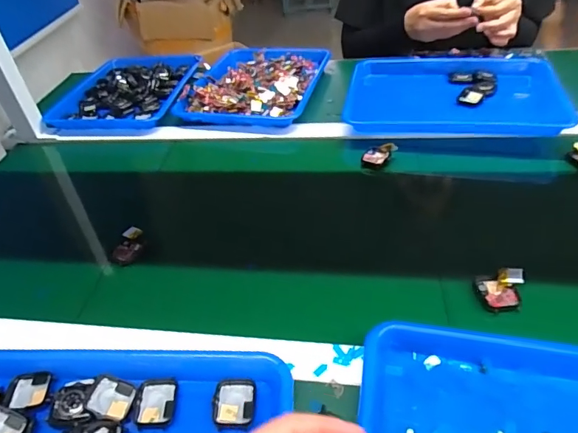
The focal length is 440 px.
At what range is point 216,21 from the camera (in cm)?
186.6

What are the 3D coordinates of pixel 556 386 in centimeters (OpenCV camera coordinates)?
(23.0, 14.7, 39.5)

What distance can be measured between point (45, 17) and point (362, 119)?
1.44m

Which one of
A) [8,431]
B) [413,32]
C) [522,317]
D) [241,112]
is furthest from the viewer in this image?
[413,32]

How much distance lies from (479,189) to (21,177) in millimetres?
1523

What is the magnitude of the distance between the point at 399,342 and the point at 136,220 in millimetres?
880

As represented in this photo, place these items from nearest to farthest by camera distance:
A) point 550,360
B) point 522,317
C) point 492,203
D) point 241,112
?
point 550,360 → point 522,317 → point 241,112 → point 492,203

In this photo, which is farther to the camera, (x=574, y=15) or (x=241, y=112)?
(x=574, y=15)

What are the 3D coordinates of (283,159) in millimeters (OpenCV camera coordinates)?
(-13, -102, 789)

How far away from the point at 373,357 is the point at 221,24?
180.8 centimetres

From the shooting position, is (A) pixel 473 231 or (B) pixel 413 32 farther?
(A) pixel 473 231

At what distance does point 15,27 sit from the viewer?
1.42 m

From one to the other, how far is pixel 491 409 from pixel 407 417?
70mm

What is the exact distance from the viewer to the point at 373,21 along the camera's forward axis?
0.98m

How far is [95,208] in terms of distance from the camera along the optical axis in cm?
98.6

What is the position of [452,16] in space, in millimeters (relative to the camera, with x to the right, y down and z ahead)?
(292, -360, 814)

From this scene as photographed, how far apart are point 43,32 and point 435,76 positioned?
1479 mm

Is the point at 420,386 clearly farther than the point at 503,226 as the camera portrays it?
No

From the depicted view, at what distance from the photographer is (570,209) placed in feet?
5.12

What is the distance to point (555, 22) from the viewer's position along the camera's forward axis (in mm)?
1885

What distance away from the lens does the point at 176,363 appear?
0.41 metres

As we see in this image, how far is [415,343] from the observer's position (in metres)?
0.42

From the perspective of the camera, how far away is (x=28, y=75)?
158.4cm
